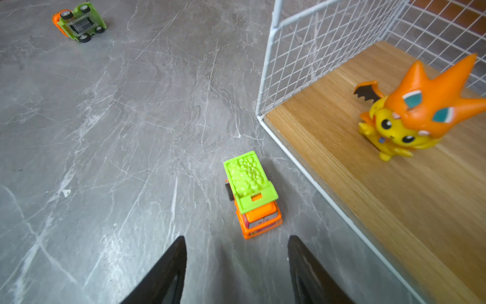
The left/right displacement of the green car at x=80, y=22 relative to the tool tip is 0.201m to the left.
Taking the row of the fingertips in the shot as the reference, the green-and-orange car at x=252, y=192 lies above it.
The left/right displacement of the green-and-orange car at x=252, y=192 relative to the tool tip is 0.011m to the right.
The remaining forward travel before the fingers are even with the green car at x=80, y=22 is 0.206m.
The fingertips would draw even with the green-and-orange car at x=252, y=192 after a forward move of 0.024m.
